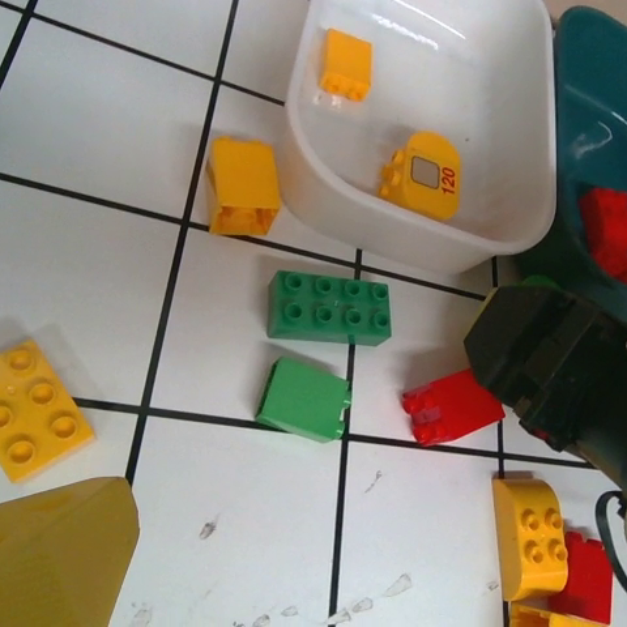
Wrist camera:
[request] Someone behind the camera is looking at the yellow lego near (15, 399). Which way should they turn their head to see the yellow brick near (528, 516), right or left? Answer in JSON.
[reply] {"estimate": "right"}
[request] If a divider were set up midway between the yellow lego near (15, 399) and the yellow brick near (528, 516), which compartment would the yellow brick near (528, 516) end up in, from the camera's view: right or left? Answer in JSON.
[reply] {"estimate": "right"}
[request] If you covered the left half of this photo with your hand, would most of the white bin near (461, 65) still be visible? Answer in JSON.
[reply] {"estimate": "yes"}
